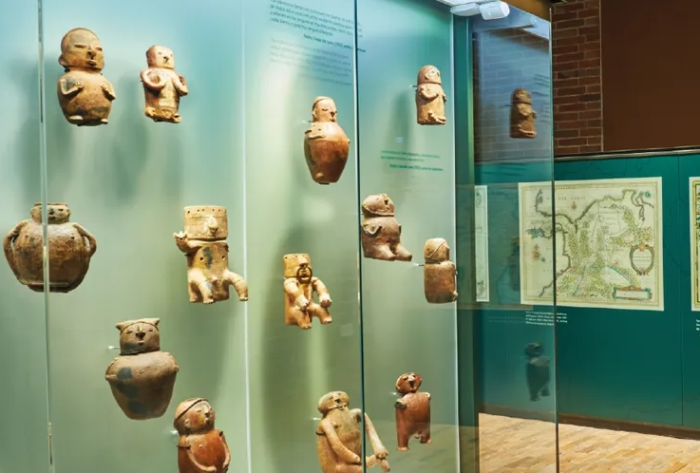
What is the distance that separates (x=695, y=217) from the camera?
5.98 metres

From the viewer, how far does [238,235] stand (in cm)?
305

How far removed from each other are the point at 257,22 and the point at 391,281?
1.15 meters

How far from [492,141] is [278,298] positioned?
4.71 ft

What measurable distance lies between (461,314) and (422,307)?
0.33 meters

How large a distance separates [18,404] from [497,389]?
2.35 m

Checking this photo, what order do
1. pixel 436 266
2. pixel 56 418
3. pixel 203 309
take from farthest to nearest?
pixel 436 266
pixel 203 309
pixel 56 418

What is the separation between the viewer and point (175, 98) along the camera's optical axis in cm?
270

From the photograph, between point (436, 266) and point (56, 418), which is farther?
point (436, 266)

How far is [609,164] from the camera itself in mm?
6319

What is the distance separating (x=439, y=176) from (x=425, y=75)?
44cm

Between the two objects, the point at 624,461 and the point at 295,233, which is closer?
the point at 295,233

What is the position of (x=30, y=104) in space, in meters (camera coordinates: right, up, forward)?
(-0.93, 0.39, 2.48)

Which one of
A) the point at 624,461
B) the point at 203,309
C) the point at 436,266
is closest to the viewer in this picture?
the point at 203,309

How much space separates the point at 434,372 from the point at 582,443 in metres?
2.51

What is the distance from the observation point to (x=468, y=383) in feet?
13.1

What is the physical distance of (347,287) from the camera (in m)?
3.18

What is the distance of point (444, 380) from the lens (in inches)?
153

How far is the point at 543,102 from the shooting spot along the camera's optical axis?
423cm

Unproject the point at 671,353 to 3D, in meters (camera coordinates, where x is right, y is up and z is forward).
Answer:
(2.27, -0.83, 6.06)

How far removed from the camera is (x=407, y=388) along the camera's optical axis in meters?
3.52

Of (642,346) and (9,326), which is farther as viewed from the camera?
(642,346)

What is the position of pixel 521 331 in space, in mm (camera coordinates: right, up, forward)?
(836, -464, 4163)
